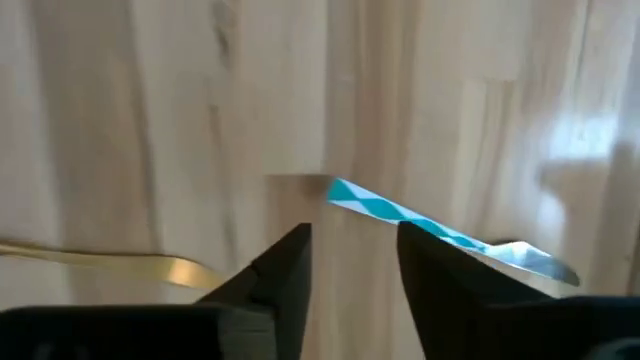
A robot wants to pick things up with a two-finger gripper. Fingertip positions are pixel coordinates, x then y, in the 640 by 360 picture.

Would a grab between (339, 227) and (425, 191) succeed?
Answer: No

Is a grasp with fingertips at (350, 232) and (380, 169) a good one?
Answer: Yes

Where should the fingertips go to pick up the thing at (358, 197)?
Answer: [[353, 226], [393, 185]]

